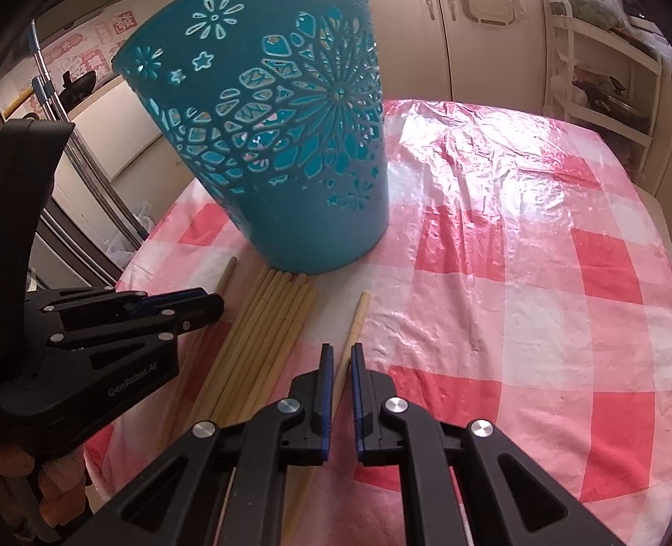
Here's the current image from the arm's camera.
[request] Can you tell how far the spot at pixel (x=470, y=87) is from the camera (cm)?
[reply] 74.9 centimetres.
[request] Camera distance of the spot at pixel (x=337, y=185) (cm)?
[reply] 12.0 centimetres.
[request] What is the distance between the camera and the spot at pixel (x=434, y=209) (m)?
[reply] 0.175 metres.
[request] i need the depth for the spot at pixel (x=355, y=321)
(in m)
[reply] 0.140 metres.
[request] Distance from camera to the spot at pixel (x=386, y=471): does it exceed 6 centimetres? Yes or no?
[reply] Yes.
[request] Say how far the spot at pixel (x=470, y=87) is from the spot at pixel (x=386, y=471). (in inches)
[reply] 44.3 inches.
